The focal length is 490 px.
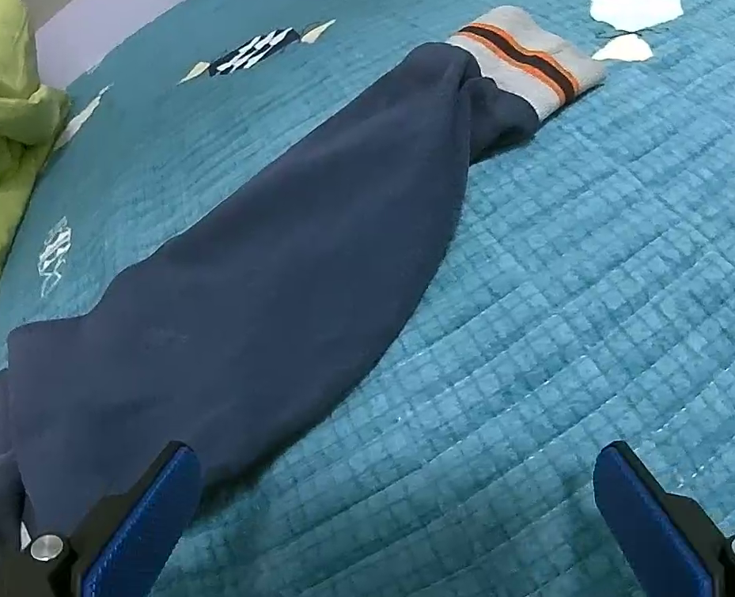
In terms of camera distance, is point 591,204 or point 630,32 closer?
point 591,204

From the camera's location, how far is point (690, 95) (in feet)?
0.64

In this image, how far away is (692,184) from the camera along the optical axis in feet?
0.56

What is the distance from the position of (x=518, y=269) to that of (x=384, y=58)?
0.680ft

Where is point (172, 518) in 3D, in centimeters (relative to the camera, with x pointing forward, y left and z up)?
(9.2, 4.3, -4.7)

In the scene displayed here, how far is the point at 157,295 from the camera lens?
0.23 m

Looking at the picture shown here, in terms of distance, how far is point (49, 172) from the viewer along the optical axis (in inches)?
19.42

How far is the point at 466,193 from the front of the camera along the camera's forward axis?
213 mm

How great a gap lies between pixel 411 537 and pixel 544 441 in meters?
0.05

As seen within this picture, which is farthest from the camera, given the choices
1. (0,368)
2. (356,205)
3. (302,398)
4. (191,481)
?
(0,368)

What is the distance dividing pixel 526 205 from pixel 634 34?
16.0cm

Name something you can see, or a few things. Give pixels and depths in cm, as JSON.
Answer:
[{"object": "sleeve", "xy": [269, 239], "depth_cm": 22.4}, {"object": "quilt", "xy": [672, 310], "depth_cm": 14.7}]

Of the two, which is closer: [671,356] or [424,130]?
[671,356]

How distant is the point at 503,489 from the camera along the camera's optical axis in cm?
13.9

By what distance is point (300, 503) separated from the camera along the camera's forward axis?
0.16 meters

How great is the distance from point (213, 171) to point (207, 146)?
1.51 inches

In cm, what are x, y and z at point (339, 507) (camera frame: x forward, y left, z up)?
(15.6, 1.0, -7.1)

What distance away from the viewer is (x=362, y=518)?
15.1cm
